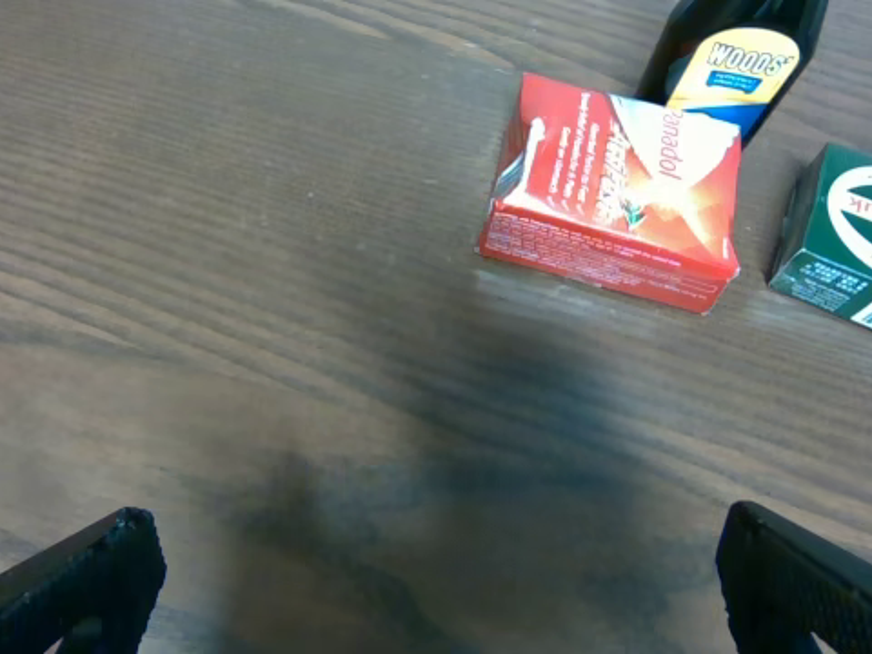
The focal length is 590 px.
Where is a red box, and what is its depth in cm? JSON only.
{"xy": [613, 198], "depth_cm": 20.0}
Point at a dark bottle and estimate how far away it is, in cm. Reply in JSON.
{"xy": [738, 44], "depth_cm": 20.1}
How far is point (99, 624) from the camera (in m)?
0.084
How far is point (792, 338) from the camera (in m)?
0.216
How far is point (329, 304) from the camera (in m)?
0.210
